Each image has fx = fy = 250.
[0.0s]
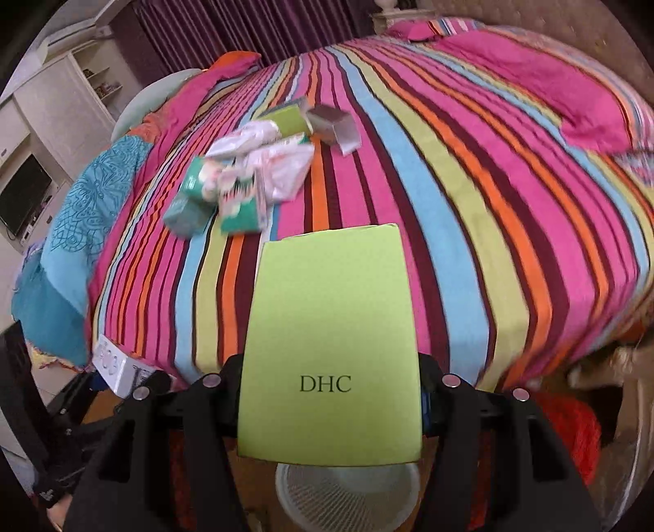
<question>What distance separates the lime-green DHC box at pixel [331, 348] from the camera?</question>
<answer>7.6 cm.</answer>
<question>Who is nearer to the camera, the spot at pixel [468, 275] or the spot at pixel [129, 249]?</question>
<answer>The spot at pixel [468, 275].</answer>
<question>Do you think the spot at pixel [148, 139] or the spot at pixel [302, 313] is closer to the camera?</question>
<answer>The spot at pixel [302, 313].</answer>
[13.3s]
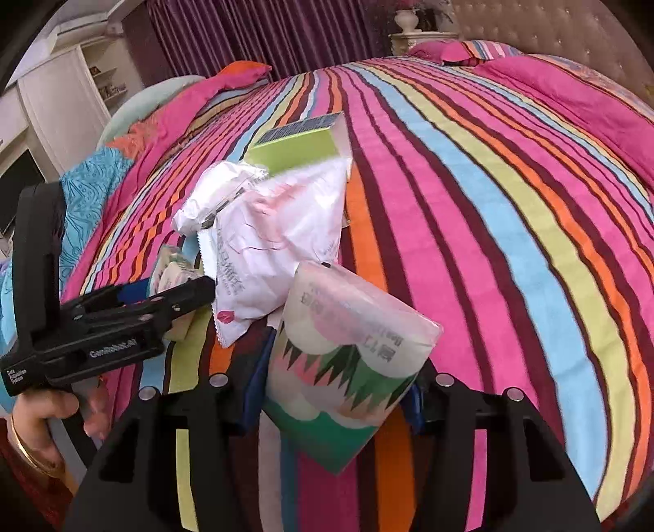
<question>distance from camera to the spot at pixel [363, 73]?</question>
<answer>61.9 cm.</answer>
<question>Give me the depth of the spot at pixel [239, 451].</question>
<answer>10.2 cm.</answer>
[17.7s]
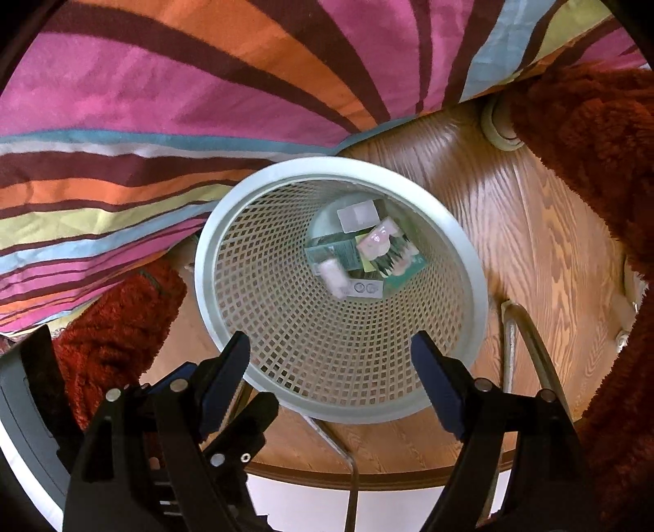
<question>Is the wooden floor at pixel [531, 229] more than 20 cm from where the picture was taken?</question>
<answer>Yep.</answer>
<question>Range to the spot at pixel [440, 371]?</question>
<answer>8.2 cm.</answer>
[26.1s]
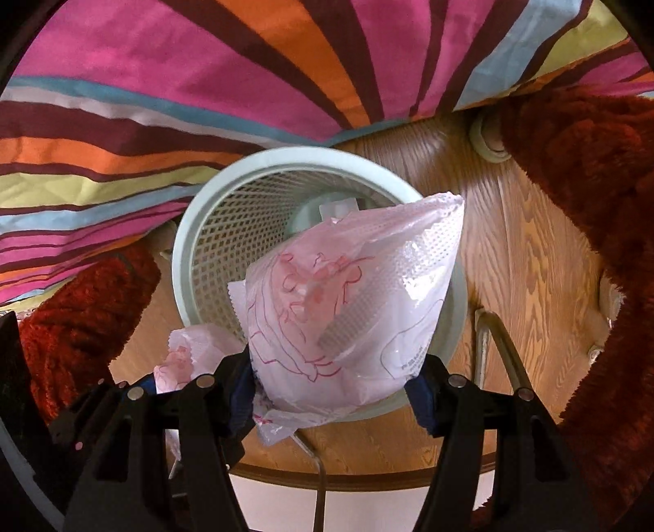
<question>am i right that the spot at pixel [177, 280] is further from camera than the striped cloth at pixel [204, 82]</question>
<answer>Yep.</answer>
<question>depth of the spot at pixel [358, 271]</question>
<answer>7.1 cm.</answer>
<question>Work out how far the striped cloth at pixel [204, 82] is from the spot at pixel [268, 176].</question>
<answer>11.2 cm.</answer>
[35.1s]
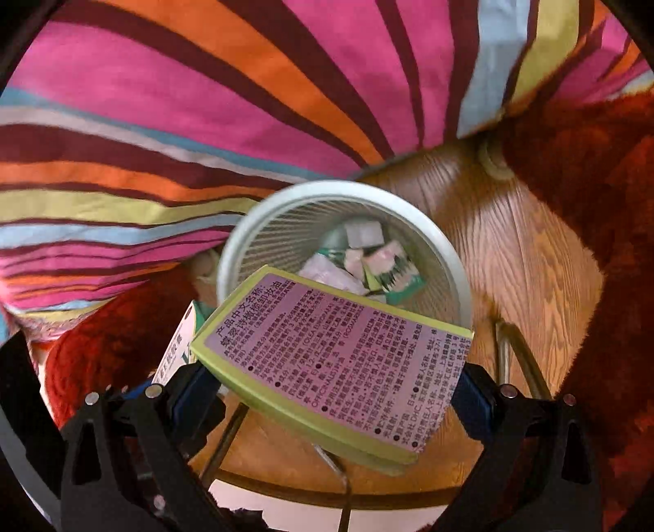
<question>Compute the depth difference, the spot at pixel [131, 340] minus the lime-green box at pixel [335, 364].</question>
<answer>16.9 cm.</answer>
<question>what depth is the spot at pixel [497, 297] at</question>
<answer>38.5 cm.</answer>
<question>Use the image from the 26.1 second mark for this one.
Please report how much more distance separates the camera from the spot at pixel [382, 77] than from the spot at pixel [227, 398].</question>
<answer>3.2 cm.</answer>
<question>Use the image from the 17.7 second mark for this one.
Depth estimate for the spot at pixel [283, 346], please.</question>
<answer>29.0 cm.</answer>
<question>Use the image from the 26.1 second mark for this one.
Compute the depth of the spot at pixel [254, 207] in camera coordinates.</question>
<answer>24.2 cm.</answer>
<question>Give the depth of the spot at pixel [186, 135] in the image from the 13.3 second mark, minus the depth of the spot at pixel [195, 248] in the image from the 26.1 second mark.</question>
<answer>37.9 cm.</answer>
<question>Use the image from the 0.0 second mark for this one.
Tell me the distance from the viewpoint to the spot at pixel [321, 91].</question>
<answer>46.5 cm.</answer>
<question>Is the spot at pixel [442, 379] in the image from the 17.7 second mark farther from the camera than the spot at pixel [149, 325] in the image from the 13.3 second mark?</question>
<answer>Nope.</answer>
